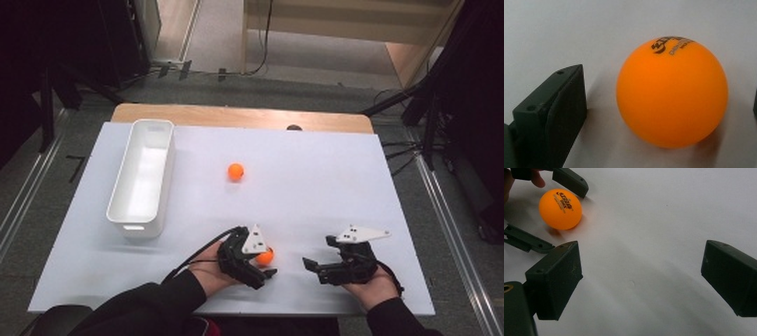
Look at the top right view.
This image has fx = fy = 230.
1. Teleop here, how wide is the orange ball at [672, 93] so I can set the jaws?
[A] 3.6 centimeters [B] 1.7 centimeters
[A]
